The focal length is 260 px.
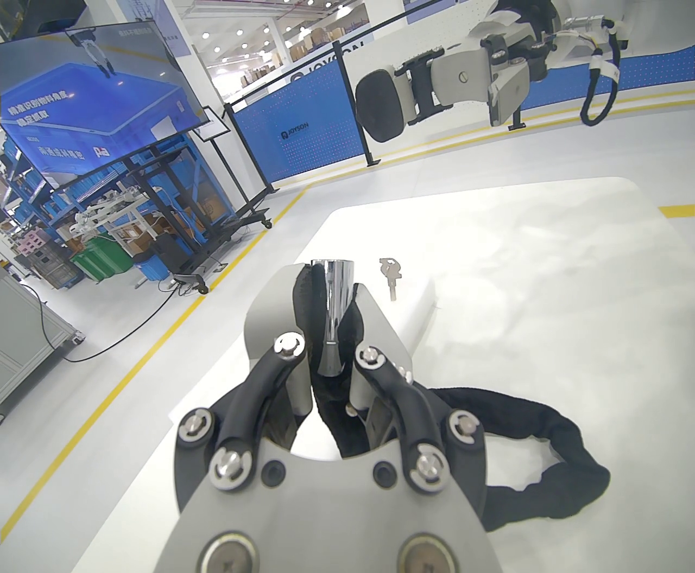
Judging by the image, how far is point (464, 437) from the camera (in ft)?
0.232

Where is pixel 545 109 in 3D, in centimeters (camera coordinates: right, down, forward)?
(193.7, -164.1, 218.1)

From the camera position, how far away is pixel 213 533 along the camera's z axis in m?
0.051

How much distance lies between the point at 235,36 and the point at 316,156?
7.160 feet

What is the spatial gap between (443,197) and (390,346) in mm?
554

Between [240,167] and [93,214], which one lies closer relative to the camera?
[93,214]

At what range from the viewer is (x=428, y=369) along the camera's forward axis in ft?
0.929

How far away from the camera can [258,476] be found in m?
0.060

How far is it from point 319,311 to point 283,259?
1.904m

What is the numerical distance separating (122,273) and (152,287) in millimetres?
1435

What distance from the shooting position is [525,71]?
0.152 m

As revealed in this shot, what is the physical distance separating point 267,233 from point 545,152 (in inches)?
90.95

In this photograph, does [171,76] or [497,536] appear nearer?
[497,536]

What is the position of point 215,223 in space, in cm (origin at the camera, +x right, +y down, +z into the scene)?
(-130.6, -75.5, 288.9)

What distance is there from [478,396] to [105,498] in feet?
4.965

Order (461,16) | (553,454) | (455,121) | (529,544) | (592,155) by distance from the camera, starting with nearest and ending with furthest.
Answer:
(529,544), (553,454), (592,155), (461,16), (455,121)

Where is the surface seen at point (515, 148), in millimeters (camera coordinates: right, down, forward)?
(1427, -1109, 1941)

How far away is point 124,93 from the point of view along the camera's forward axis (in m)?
1.659

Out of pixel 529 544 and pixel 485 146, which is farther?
pixel 485 146

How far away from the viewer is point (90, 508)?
95.3cm

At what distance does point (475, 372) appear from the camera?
26.4 centimetres

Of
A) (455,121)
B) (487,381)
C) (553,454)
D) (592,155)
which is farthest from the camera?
(455,121)

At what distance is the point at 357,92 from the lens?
0.746ft
